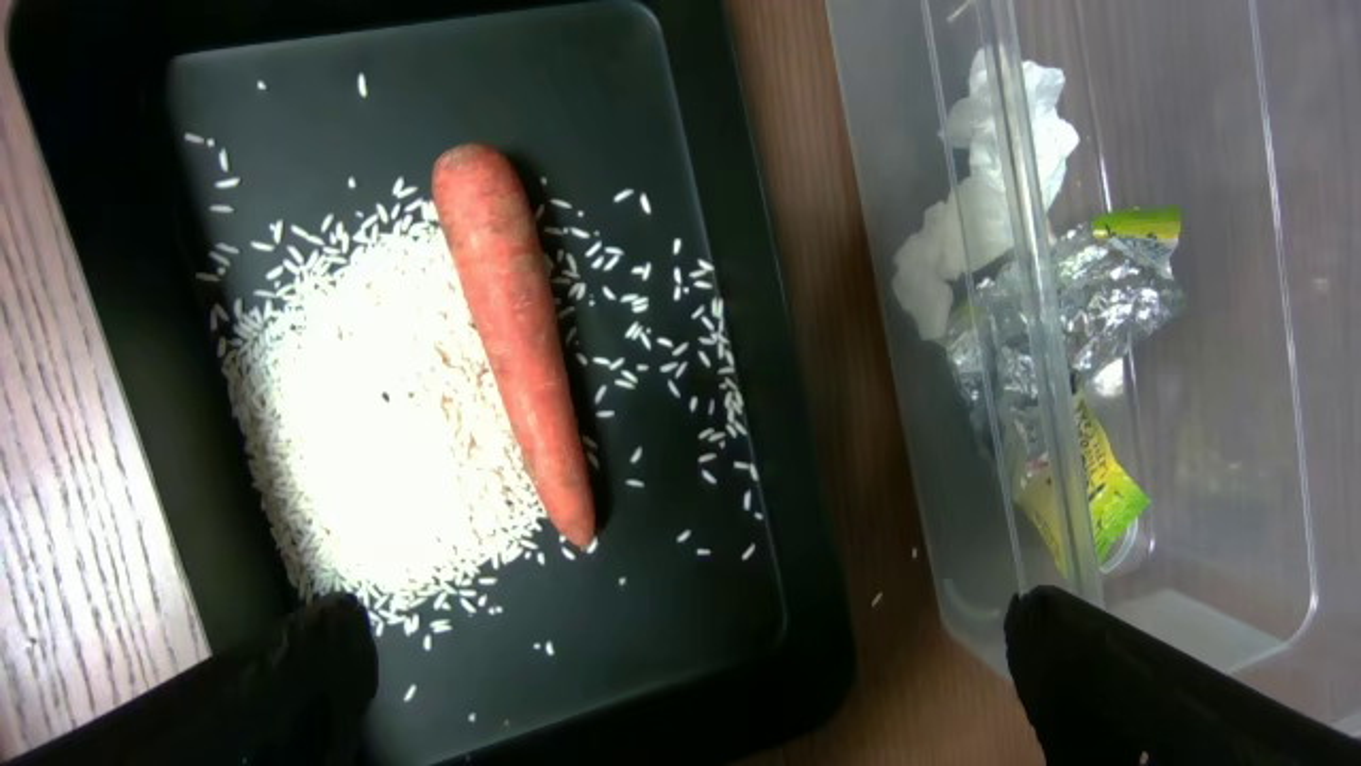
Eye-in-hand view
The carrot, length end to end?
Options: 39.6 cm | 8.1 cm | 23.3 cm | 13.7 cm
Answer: 13.7 cm
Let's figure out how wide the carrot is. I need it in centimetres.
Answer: 2.3 cm.
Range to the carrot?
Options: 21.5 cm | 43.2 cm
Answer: 21.5 cm
